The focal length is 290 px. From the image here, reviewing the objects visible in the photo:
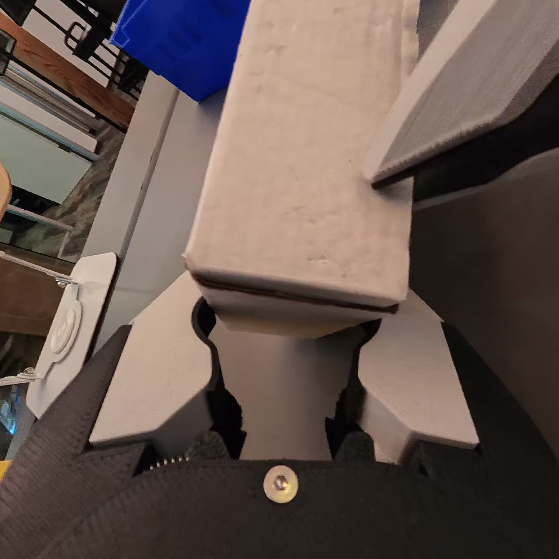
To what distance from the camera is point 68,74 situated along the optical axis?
233.3 cm

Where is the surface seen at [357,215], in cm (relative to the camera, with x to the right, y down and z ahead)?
(1.9, -1.5, 6.9)

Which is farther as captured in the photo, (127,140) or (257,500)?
(127,140)

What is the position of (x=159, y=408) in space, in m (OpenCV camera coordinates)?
(-0.027, 0.029, 0.068)

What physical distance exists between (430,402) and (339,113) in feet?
0.243

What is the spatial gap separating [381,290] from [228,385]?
6.54 inches

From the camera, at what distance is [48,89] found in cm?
370.2

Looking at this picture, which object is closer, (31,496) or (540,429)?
(31,496)

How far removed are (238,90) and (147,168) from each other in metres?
0.419

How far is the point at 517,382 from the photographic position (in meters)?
0.109

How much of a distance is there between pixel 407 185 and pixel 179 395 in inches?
2.94

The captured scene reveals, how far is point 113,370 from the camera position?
0.253 ft

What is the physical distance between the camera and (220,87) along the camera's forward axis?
0.351 meters

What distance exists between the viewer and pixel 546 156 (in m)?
0.124

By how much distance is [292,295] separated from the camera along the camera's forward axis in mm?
72

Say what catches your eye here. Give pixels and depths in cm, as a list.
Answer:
- grey desk (530,309): 11.3 cm
- blue plastic bin (187,27): 27.8 cm
- long white cardboard mailer box (311,143): 7.3 cm

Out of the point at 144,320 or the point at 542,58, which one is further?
the point at 144,320

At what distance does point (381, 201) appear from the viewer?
0.069m
